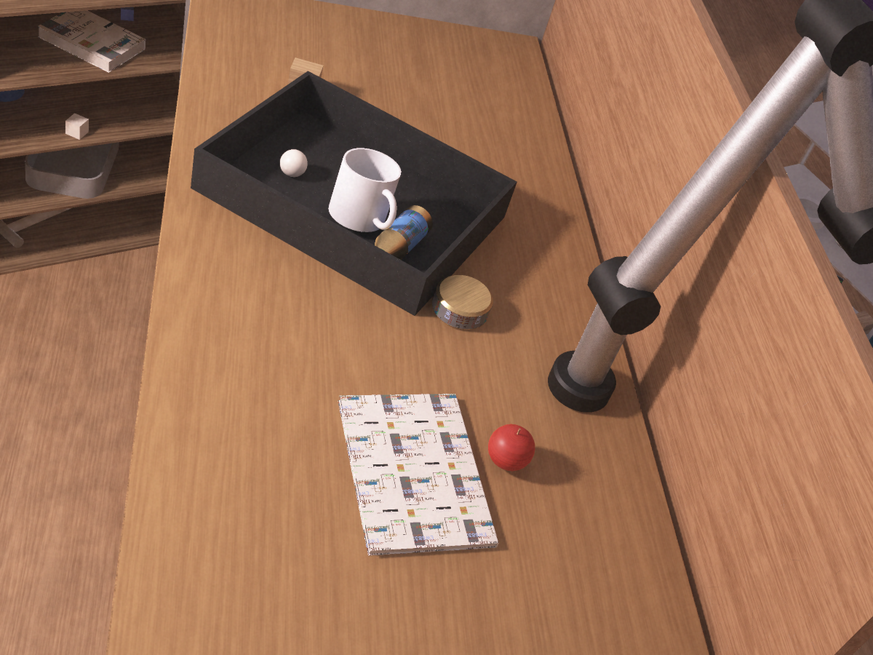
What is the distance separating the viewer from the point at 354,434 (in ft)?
4.563

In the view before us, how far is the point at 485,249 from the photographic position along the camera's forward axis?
1.721 meters

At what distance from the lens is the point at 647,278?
54.07 inches

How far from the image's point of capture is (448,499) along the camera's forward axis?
1353mm

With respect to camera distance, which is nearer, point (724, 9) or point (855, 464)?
point (855, 464)

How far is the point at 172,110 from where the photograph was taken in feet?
8.701

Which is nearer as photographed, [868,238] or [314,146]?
[868,238]

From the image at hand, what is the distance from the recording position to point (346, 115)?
1.819m

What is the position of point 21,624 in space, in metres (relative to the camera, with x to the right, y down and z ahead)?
(-0.776, 0.555, 2.052)

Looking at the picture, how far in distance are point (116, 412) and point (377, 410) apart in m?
1.197

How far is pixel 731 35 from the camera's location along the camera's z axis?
441.9 centimetres

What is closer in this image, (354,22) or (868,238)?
(868,238)

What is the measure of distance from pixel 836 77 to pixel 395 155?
2.629 ft

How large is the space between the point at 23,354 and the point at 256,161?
41.25 inches

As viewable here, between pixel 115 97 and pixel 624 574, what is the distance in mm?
1841

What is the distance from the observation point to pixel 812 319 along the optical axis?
46.30 inches

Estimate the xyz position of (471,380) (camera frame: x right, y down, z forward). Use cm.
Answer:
(4.9, 7.4, 151.7)
